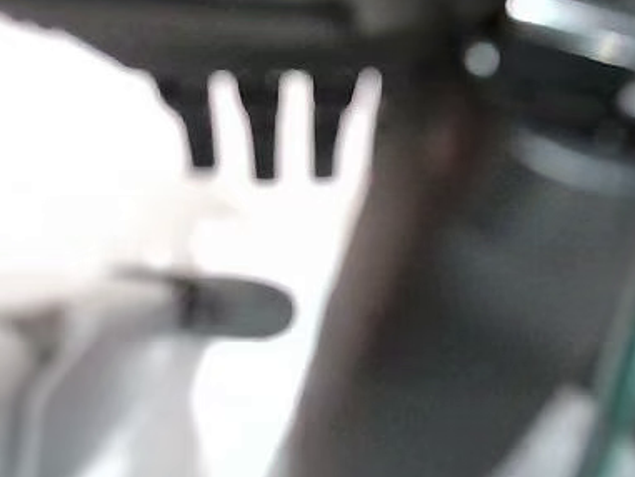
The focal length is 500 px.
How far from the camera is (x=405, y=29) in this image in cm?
6.9

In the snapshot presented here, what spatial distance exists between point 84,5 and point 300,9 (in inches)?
1.15

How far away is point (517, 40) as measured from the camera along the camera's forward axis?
67mm

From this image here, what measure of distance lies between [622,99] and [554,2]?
0.63 inches

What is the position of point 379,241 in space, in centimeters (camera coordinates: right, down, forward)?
(1.2, 0.0, 9.7)

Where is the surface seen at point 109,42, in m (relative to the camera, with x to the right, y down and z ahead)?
(-0.033, -0.031, 0.078)

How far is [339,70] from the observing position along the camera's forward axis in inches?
3.22

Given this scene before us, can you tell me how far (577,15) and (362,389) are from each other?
0.277 ft

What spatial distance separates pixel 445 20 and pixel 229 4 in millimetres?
29

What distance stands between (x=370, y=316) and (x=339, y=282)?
13 millimetres

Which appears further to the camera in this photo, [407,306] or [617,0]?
[407,306]

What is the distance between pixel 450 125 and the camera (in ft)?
0.256

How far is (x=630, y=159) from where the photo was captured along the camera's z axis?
71mm

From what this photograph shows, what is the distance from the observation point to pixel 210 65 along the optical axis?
0.084 metres

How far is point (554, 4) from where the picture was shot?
64mm

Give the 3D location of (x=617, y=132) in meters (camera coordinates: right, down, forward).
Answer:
(0.041, -0.014, 0.070)

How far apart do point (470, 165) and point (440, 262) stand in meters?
0.019

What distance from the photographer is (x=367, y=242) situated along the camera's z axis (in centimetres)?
10.1

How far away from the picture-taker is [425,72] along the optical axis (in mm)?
78
